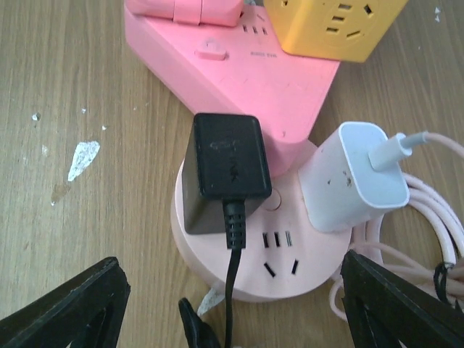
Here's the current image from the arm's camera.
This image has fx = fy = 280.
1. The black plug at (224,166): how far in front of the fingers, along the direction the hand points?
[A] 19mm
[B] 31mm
A
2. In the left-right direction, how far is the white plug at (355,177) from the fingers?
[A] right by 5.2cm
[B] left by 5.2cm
A
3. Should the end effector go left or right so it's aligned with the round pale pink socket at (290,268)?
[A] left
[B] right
B
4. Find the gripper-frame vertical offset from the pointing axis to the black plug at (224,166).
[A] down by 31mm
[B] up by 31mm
B
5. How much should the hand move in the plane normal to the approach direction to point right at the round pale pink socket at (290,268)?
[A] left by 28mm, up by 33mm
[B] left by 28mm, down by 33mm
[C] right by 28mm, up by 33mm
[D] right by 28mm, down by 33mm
D
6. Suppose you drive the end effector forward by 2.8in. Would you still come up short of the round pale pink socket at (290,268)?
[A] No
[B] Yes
A
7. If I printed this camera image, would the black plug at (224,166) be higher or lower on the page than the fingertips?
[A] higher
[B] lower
A
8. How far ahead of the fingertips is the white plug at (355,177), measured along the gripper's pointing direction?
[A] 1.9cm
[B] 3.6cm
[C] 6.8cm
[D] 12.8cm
B
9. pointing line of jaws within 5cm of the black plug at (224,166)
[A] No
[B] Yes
B
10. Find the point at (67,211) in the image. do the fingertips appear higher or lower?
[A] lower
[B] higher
A
